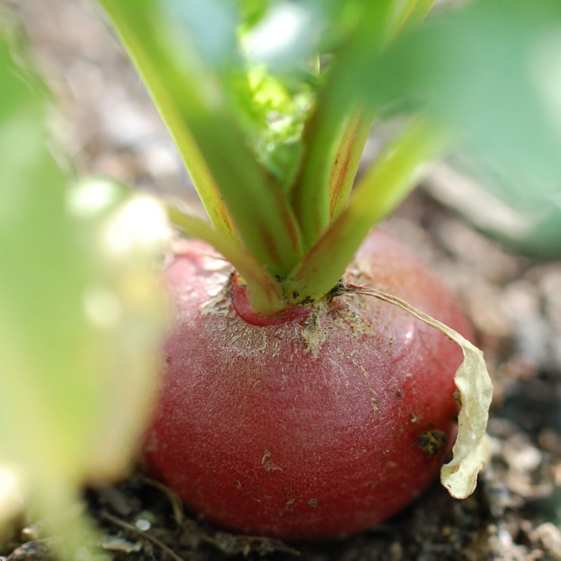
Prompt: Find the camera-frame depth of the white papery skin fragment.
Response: approx. 4.1 inches

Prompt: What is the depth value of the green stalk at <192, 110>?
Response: approx. 3.4 inches

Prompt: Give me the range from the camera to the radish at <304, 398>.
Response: approx. 4.2 inches

